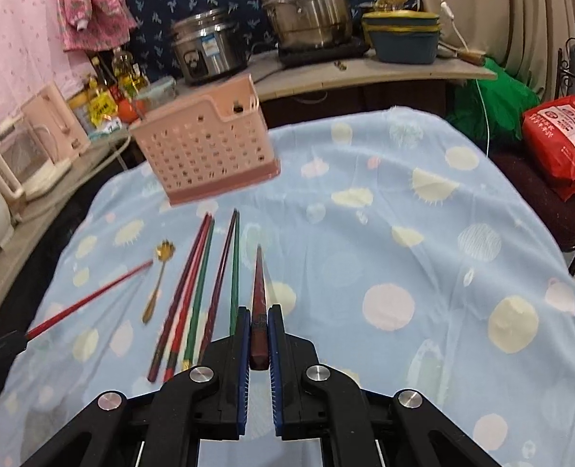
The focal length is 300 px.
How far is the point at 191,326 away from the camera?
0.273 m

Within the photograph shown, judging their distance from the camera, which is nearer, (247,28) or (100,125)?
(100,125)

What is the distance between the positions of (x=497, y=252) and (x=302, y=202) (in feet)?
0.758

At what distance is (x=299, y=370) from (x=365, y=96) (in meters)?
0.846

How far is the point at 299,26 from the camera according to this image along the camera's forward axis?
718 millimetres

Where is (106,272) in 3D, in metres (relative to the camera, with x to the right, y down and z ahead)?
(-0.258, 0.055, 0.366)

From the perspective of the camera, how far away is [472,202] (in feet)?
0.914

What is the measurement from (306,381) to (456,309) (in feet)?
0.671

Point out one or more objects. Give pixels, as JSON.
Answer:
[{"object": "red bag", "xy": [569, 142]}, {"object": "dark maroon chopstick", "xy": [258, 290]}]

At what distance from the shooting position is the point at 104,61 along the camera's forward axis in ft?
3.234

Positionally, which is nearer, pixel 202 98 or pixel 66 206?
pixel 202 98

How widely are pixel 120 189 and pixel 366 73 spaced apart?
0.631m

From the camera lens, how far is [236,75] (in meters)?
0.915

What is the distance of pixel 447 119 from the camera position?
31.45 inches

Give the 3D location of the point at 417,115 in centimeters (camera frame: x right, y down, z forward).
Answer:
(22.1, -19.7, 43.6)

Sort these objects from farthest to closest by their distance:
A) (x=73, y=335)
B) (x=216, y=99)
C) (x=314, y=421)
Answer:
1. (x=216, y=99)
2. (x=73, y=335)
3. (x=314, y=421)

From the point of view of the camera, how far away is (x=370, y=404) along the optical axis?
6.7 centimetres

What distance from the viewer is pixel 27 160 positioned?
2.239ft
